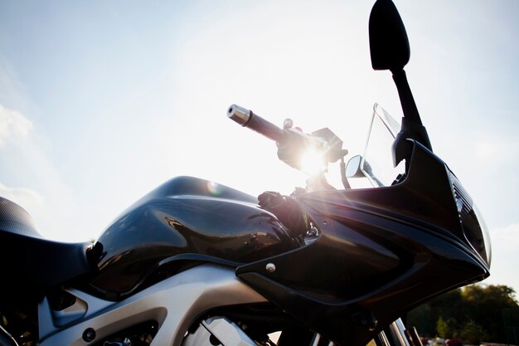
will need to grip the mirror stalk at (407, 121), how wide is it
40 mm
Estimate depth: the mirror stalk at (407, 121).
943 mm
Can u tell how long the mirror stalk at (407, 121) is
209 mm
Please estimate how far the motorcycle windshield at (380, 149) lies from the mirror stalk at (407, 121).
174 mm
